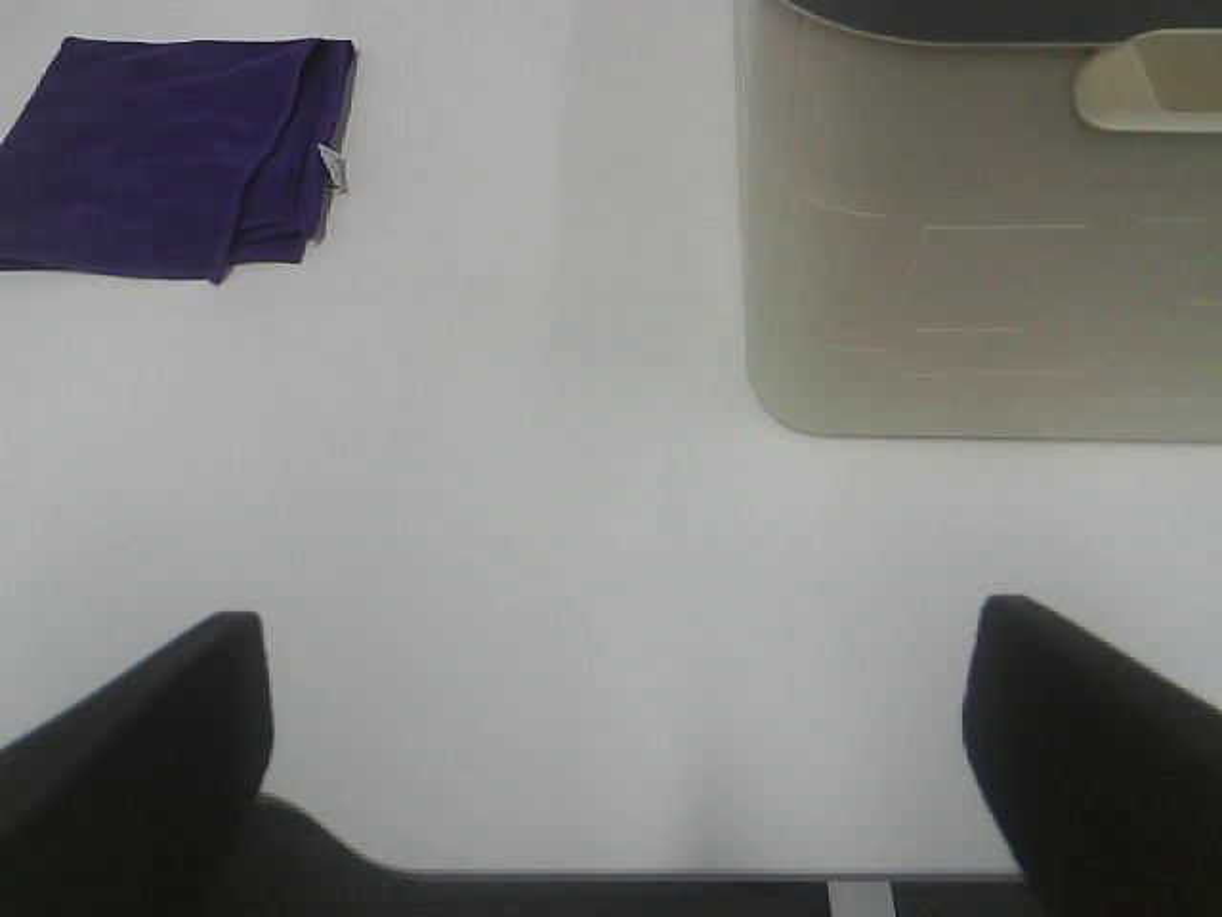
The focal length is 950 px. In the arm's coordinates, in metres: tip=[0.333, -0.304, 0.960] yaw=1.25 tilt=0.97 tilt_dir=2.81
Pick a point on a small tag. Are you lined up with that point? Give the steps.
Small tag: at (335, 169)
Spot straight below the gripper: below the picture
Offset right in the picture ~ -0.128 m
Offset up in the picture ~ 0.338 m
Picture right, in the arm's axes = (cos(yaw), sin(yaw)) = (cos(1.25), sin(1.25)) = (0.315, 0.949)
Picture up, in the arm's axes = (-sin(yaw), cos(yaw)) = (-0.949, 0.315)
Move = offset right * picture right + offset up * picture up = -0.128 * (0.315, 0.949) + 0.338 * (-0.949, 0.315) = (-0.361, -0.015) m
Target = tip + move = (0.333, -0.304) + (-0.361, -0.015) = (-0.028, -0.319) m
Distance to move = sqrt((-0.361)**2 + (-0.015)**2) = 0.361 m
Lined up (within 0.02 m)? 0.361 >= 0.02, so no
